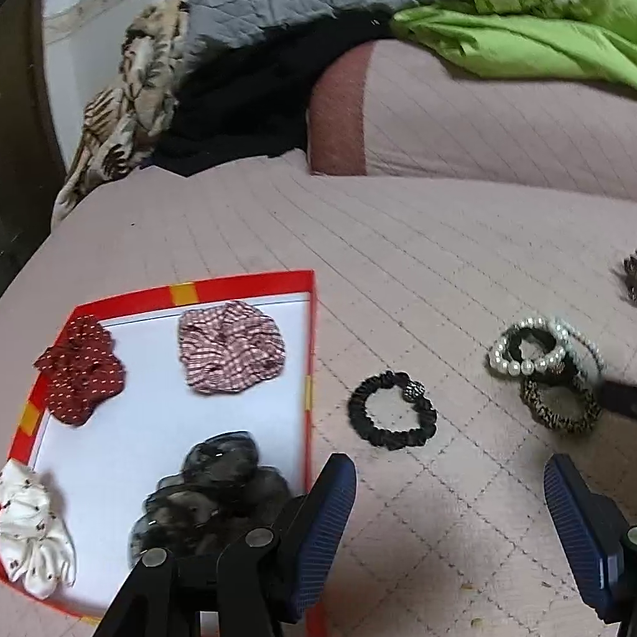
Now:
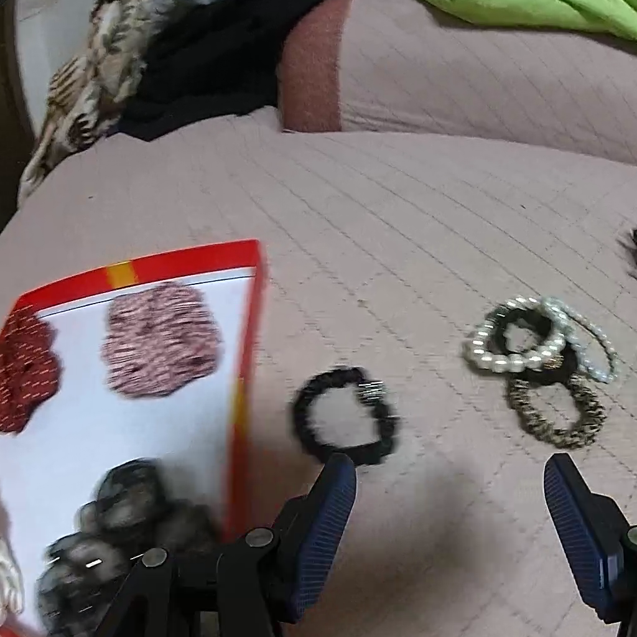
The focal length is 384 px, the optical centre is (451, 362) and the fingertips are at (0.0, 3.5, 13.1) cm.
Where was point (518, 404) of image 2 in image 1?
[531, 401]
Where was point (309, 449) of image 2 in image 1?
[362, 435]
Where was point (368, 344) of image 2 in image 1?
[407, 355]
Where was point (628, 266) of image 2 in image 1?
[620, 291]
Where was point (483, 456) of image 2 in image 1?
[503, 440]
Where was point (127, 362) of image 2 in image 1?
[205, 363]
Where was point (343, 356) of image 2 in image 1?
[387, 364]
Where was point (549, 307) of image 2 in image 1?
[553, 326]
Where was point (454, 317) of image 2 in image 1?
[476, 335]
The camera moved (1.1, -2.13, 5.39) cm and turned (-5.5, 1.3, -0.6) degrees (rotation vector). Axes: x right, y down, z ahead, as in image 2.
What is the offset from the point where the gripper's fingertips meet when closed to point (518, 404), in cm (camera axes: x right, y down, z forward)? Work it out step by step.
Same point in image 1: (531, 401)
Lens distortion: small
Corrected for the turn = (531, 401) rotated by (5.5, -1.3, 0.6) degrees = (521, 365)
Shift in y = 365 − 404 = -39 px
Pixels from centre = 365 − 362 = 3 px
Depth = (focal length × move down − pixels from centre × move ahead) / shift = (384 × (-2.13) − 3 × 5.39) / (-39) = (-817.92 − 16.17) / (-39) = -834.09 / (-39) = 21.4 cm
Right of the camera = (x − centre x) × depth / focal length = (518 − 451) × 21.4 / 384 = 3.7 cm
Down from the camera = (y − centre y) × depth / focal length = (404 − 362) × 21.4 / 384 = 2.3 cm
Offset = (right, down, depth) − fingertips = (3.7, 2.3, 21.4) − (0.0, 3.5, 13.1) = (3.7, -1.2, 8.3) cm
If I closed now, would that point be between the fingertips? no
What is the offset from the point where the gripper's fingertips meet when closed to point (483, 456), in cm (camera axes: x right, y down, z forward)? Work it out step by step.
Same point in image 1: (503, 440)
Lens distortion: small
Corrected for the turn = (503, 440) rotated by (5.5, -1.3, 0.6) degrees = (493, 403)
Shift in y = 403 − 456 = -53 px
Pixels from centre = 403 − 362 = 41 px
Depth = (focal length × move down − pixels from centre × move ahead) / shift = (384 × (-2.13) − 41 × 5.39) / (-53) = (-817.92 − 220.99) / (-53) = -1038.91 / (-53) = 19.6 cm
Right of the camera = (x − centre x) × depth / focal length = (483 − 451) × 19.6 / 384 = 1.6 cm
Down from the camera = (y − centre y) × depth / focal length = (456 − 362) × 19.6 / 384 = 4.8 cm
Offset = (right, down, depth) − fingertips = (1.6, 4.8, 19.6) − (0.0, 3.5, 13.1) = (1.6, 1.3, 6.5) cm
If I closed now, would that point be between the fingertips? no
